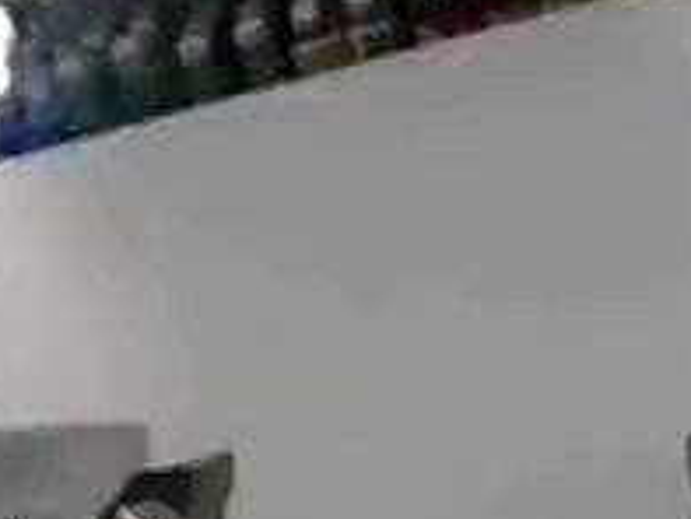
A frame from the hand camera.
[INFO] proximity winner the spot at <640, 8> vs the spot at <408, 303>: spot at <408, 303>
[INFO] estimated depth of the spot at <601, 19> (inches): 21.3
[INFO] the spot at <22, 457> camera range (inches): 15.7
[INFO] distance from camera to the spot at <89, 152> (inches): 24.2
